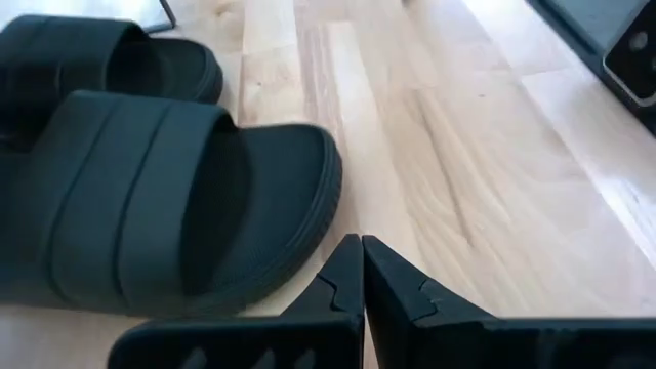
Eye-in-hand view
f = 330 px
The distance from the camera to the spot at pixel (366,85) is 0.226 meters.
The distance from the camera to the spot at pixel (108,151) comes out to 0.153 meters.
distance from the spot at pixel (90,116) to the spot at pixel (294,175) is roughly 0.105 meters
